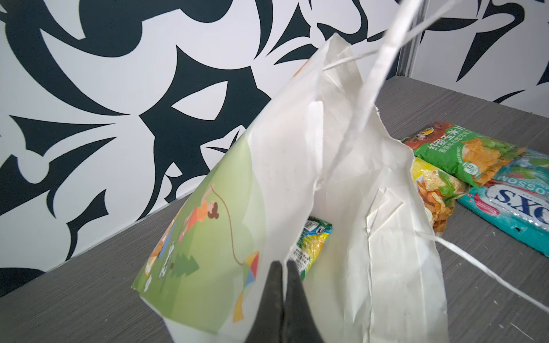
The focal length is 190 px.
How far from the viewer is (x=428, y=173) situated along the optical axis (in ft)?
0.967

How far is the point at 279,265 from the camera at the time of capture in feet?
0.292

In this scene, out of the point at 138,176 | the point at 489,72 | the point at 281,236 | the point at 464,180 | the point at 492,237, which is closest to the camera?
the point at 281,236

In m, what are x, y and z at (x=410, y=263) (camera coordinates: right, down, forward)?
(0.106, 0.077, 0.159)

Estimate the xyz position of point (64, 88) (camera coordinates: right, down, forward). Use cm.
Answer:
(-32.8, -10.7, 28.9)

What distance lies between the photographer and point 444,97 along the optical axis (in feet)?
1.556

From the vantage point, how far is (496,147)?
0.945 feet

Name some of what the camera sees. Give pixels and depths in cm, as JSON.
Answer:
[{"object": "green-yellow packet", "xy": [313, 241], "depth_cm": 23.0}]

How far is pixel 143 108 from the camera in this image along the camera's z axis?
0.349 m

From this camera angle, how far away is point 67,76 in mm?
284

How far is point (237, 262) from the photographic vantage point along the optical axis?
0.112m

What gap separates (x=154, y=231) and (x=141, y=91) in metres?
0.250

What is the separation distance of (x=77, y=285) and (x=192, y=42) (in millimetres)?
451

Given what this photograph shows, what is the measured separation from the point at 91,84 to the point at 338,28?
19.43 inches

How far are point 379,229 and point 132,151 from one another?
436 mm

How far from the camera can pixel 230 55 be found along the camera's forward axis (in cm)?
37.4

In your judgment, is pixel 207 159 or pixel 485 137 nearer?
pixel 485 137
